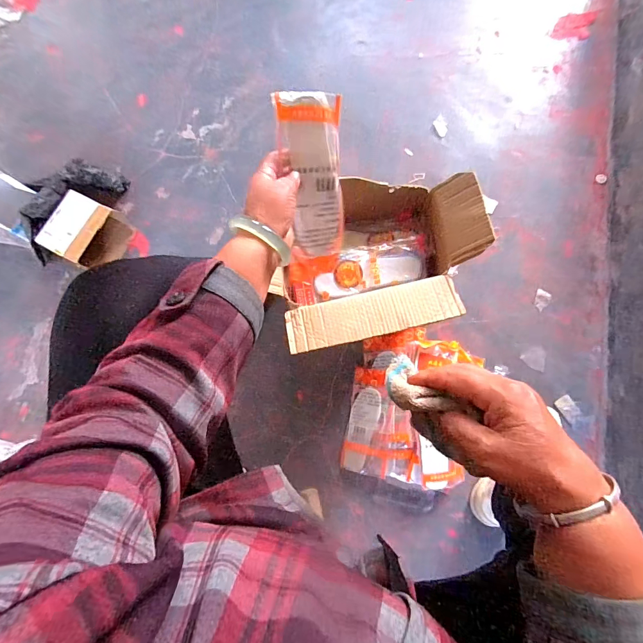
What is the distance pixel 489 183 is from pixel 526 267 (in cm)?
20.8

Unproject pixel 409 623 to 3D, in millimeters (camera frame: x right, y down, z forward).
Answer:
(49, 169, 204)

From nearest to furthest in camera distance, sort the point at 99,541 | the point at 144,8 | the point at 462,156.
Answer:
the point at 99,541 → the point at 462,156 → the point at 144,8

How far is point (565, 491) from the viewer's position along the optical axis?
0.742ft

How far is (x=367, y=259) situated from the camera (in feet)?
2.092

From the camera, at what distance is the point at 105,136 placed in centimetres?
88.4

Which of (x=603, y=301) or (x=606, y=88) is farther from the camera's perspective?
(x=606, y=88)

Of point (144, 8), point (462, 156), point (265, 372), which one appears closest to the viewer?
point (265, 372)

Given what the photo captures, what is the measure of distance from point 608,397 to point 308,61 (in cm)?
101.0

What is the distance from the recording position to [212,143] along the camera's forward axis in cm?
87.2

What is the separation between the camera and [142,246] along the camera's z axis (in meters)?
0.810

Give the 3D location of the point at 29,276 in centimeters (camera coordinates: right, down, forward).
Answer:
(-69.1, -10.6, 86.6)

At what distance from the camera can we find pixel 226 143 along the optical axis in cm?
87.3

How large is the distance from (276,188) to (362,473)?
0.547 meters

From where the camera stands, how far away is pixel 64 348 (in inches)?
13.80

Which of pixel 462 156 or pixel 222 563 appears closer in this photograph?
pixel 222 563

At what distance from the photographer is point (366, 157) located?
848mm

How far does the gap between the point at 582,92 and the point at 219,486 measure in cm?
116.3

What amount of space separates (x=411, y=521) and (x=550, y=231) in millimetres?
676

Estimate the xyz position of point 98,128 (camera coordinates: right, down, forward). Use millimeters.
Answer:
(-541, -468, 887)

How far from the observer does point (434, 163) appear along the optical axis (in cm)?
84.9

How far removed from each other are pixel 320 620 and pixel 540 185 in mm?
935

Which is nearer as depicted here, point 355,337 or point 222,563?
point 222,563
